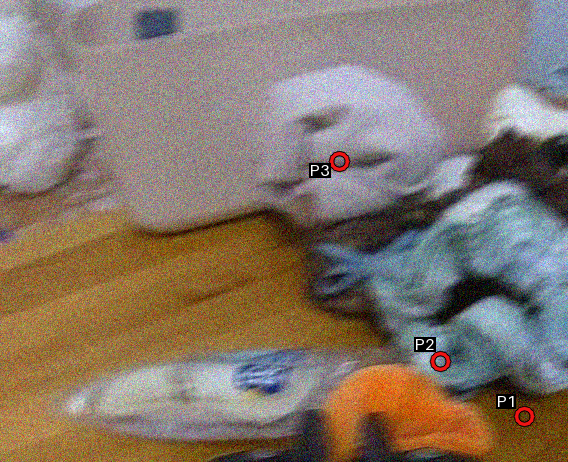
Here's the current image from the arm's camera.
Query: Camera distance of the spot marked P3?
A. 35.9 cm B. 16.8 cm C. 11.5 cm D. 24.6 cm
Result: D
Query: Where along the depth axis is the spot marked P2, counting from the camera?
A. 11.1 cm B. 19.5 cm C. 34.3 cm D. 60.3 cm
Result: B
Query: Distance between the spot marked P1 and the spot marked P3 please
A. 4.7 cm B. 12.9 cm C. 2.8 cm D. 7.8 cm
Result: B
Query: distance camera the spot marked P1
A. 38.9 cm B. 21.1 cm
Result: B
